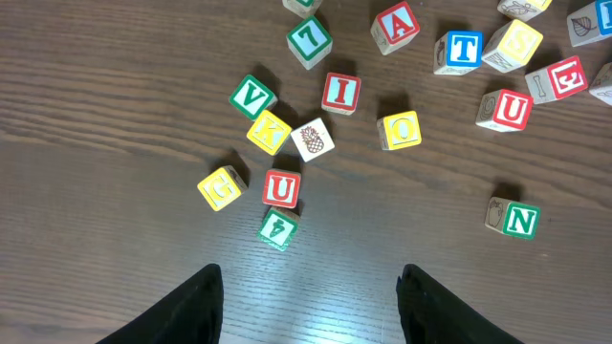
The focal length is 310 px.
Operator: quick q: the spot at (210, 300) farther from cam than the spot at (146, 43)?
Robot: no
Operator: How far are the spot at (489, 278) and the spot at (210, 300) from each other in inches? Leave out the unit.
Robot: 12.6
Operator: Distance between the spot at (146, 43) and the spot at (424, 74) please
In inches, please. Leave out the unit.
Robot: 10.7
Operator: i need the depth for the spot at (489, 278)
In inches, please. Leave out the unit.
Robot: 12.3
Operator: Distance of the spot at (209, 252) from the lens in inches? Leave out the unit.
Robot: 12.4
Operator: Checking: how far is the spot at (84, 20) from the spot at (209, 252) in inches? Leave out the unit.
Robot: 10.2
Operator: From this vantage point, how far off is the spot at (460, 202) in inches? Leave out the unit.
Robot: 12.1
